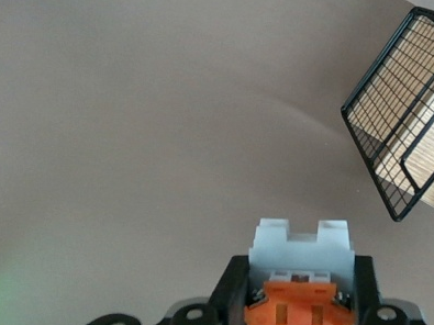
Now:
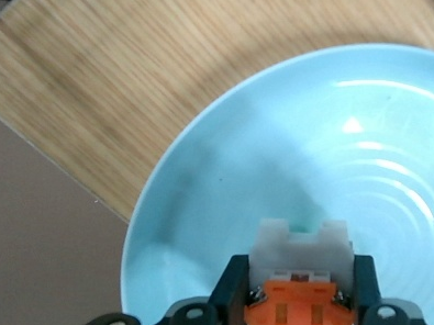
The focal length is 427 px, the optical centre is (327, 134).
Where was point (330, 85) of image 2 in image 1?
out of view
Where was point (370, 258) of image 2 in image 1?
on the gripper
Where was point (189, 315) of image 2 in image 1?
on the gripper
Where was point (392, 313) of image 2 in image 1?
on the gripper
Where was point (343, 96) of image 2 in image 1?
out of view
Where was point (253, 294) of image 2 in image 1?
on the gripper
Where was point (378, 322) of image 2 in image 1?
on the gripper
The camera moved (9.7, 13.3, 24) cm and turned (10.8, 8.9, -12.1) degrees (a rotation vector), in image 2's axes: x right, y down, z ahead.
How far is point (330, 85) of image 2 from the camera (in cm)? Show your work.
In image 1: out of view, so can't triangulate
Depth by eye ≈ 16.2 cm
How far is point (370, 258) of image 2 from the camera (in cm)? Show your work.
In image 1: it moves with the camera, so can't triangulate
Depth by eye ≈ 15.8 cm
